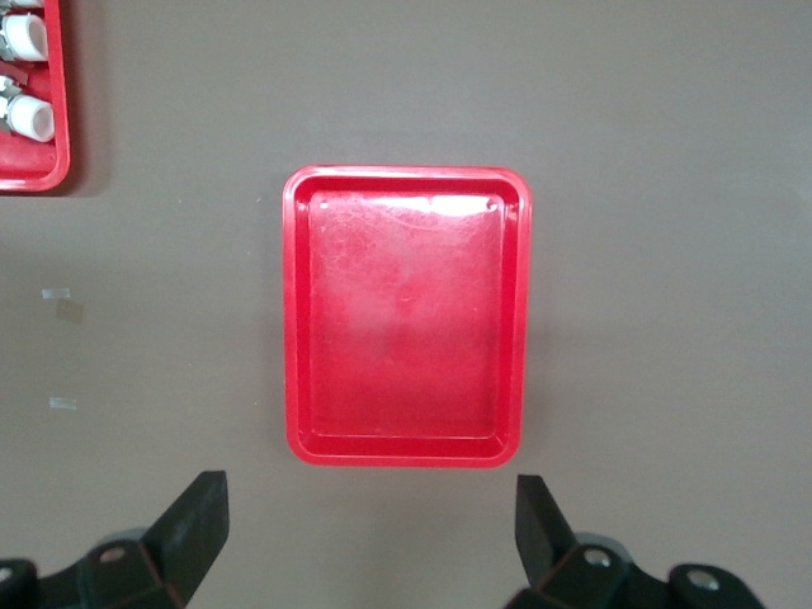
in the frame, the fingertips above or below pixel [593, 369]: below
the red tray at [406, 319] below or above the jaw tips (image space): above
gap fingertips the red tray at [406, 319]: 16 inches
